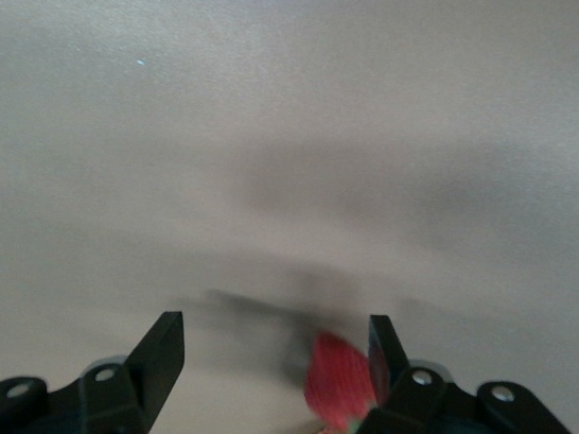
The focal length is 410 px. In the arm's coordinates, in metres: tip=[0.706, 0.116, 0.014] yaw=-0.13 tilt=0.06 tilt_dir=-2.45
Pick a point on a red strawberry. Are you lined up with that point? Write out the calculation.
Red strawberry: at (339, 392)
Spot straight below the gripper: (282, 311)
Gap right in the image ≈ 0.025 m
Gap up in the image ≈ -0.028 m
Image right, in the arm's axes = (cos(yaw), sin(yaw)) = (cos(-0.13), sin(-0.13)) = (0.992, -0.130)
Image up, in the arm's axes = (-sin(yaw), cos(yaw)) = (0.130, 0.992)
Move = gap right * image right + gap up * image up = 0.025 * (0.992, -0.130) + (-0.028) * (0.130, 0.992) = (0.021, -0.031) m
Target = tip + move = (0.706, 0.116) + (0.021, -0.031) = (0.727, 0.085) m
Length of the move = sqrt(0.021^2 + (-0.031)^2) = 0.037 m
Lined up (within 0.02 m)? 0.037 >= 0.02, so no
